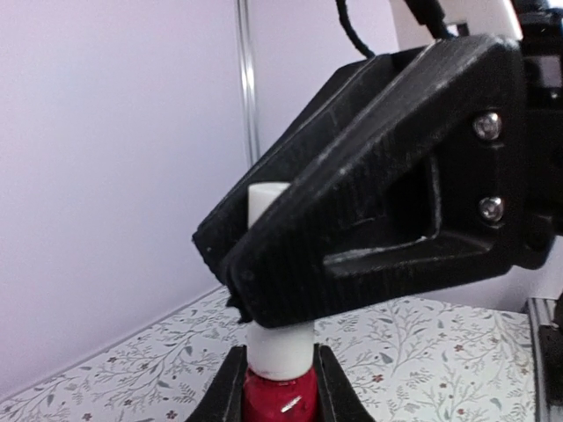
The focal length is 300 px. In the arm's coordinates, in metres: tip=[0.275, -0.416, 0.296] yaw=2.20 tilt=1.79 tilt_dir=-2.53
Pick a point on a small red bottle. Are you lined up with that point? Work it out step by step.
Small red bottle: at (280, 403)
Where the gripper would land, going straight down: below the picture
Error right in the picture ≈ 0.000 m
Error up in the picture ≈ -0.030 m (measured in the arm's xy plane; from this camera angle, the point appears above the landing spot)
Picture right, in the arm's axes = (cos(yaw), sin(yaw)) = (cos(2.20), sin(2.20)) = (-0.589, 0.808)
Picture up, in the arm's axes = (-sin(yaw), cos(yaw)) = (-0.808, -0.589)
Move = error right · picture right + error up · picture up = 0.000 · (-0.589, 0.808) + (-0.030) · (-0.808, -0.589) = (0.024, 0.018) m
Target = tip + move = (0.275, -0.416) + (0.024, 0.018) = (0.299, -0.398) m
Length of the move = √(0.024² + 0.018²) = 0.030 m
Lined up (within 0.02 m)? 0.030 ≥ 0.02, so no
